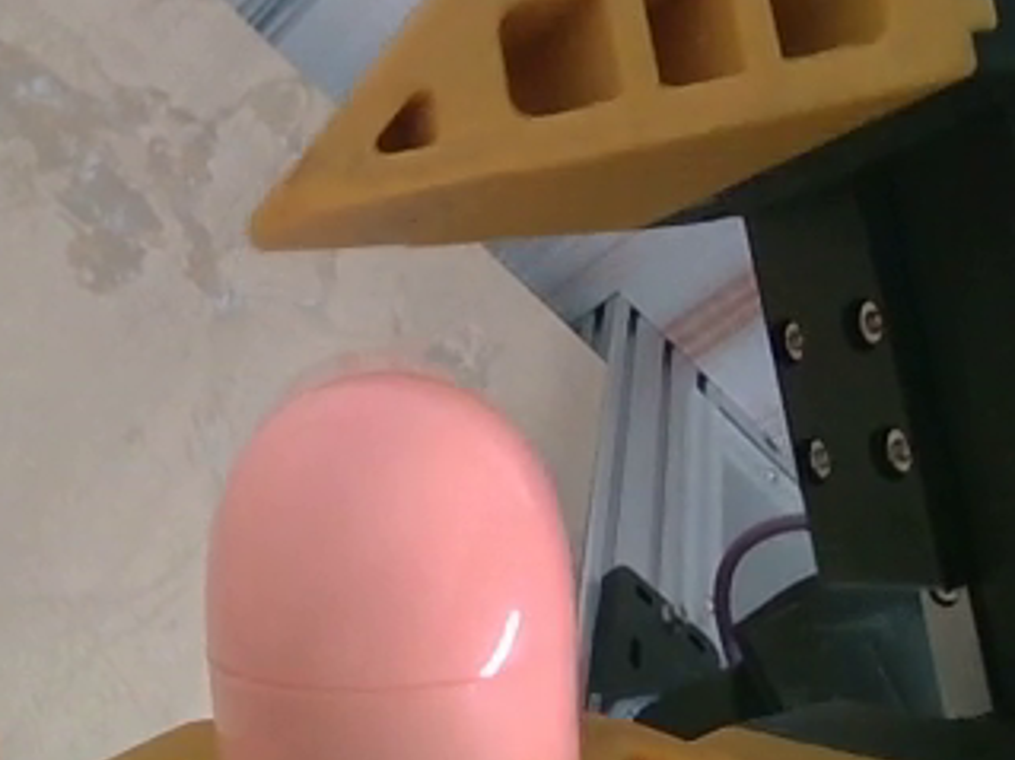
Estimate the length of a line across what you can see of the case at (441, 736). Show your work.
True size: about 2.0 cm
Opposite edges: (221, 736), (580, 736)
Size in the image = 580 - 221 = 359 px
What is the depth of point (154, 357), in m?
0.425
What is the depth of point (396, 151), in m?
0.112
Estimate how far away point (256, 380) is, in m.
0.455
